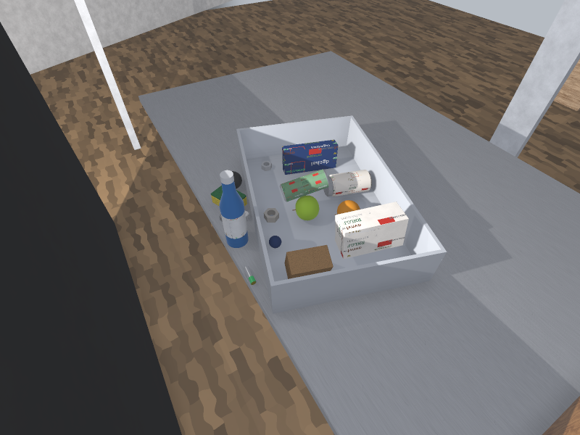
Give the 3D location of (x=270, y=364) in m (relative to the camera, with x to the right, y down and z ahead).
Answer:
(-0.081, 0.594, 1.330)

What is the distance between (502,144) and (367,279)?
60.96 inches

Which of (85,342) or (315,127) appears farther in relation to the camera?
(315,127)

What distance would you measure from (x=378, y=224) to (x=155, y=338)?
1.13 metres

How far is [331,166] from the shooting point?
3.647 feet

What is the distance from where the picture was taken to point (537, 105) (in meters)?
1.59

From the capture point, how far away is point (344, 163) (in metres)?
1.14

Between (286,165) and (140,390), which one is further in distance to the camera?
(286,165)

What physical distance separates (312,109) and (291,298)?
0.93 meters

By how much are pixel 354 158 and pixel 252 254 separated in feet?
1.73

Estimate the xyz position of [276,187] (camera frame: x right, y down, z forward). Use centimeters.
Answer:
(-4.3, -9.6, 105.2)

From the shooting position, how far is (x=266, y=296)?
788 millimetres

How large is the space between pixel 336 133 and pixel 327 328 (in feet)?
2.28

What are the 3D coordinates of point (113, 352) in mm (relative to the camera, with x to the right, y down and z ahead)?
(-414, 317, 771)

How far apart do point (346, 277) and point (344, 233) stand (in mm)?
96

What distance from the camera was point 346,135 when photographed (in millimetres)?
1177

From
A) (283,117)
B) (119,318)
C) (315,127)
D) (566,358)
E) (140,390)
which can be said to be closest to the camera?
(566,358)

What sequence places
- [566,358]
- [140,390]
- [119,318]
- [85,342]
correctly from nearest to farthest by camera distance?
[85,342] → [566,358] → [140,390] → [119,318]

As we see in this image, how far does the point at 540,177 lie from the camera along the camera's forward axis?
1.10m

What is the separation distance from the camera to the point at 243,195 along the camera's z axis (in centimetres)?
97.4

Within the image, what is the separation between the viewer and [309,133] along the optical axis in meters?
1.14

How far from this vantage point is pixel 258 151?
1142 millimetres

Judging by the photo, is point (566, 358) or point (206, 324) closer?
point (566, 358)
